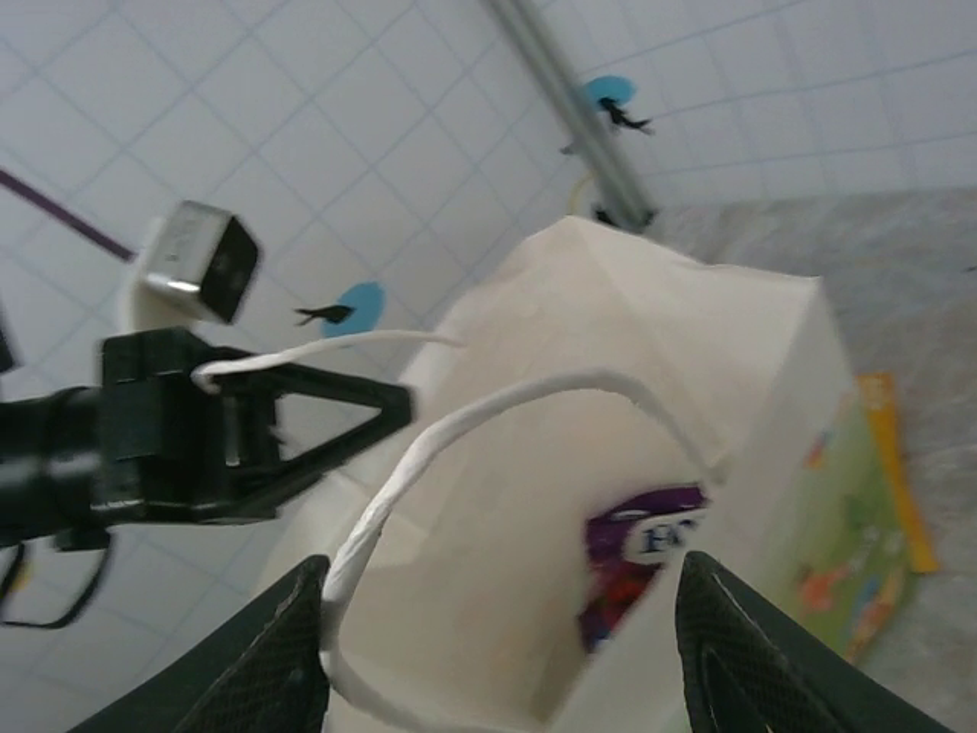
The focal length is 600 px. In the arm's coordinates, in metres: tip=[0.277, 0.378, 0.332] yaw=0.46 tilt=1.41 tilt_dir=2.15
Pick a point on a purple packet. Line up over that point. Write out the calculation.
Purple packet: at (649, 542)
Going straight down, the gripper lands: below the image
Error right in the image ≈ -0.058 m
Error up in the image ≈ 0.163 m
Image right, in the arm's axes = (cos(yaw), sin(yaw)) = (cos(0.46), sin(0.46)) = (0.896, 0.444)
Image up, in the arm's axes = (-sin(yaw), cos(yaw)) = (-0.444, 0.896)
Move = error right × image right + error up × image up = -0.058 × (0.896, 0.444) + 0.163 × (-0.444, 0.896) = (-0.124, 0.120) m
New position = tip + move = (0.277, 0.378) + (-0.124, 0.120) = (0.153, 0.498) m
Length of the move = √((-0.124)² + 0.120²) = 0.173 m
Lined up before moving (within 0.02 m)? 0.173 ≥ 0.02, so no
